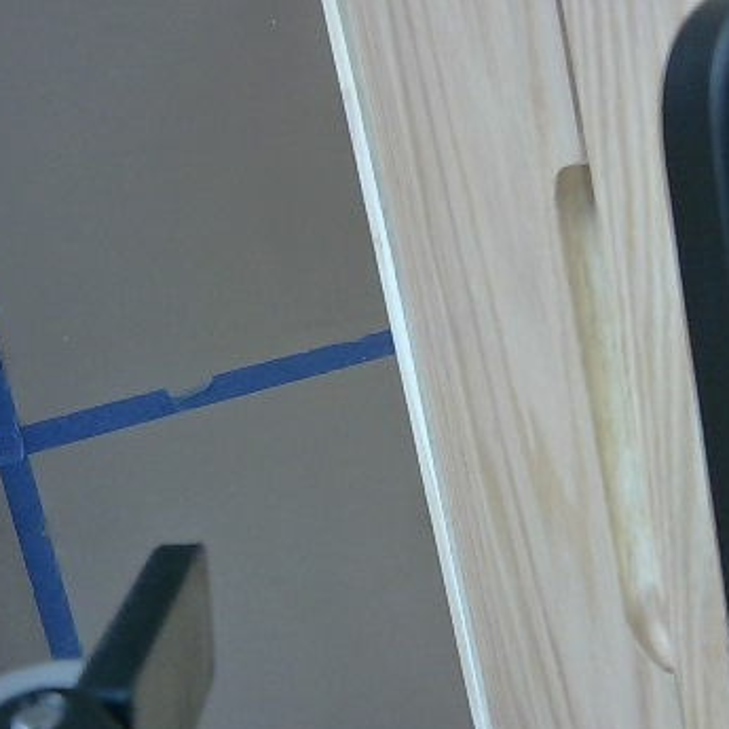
For the arm to point straight at the handle, its up/down shift in the gripper's own frame is 72 millimetres up.
The distance between the camera and the handle comes out to 129 millimetres.
The side of the gripper that the handle is on is the right.
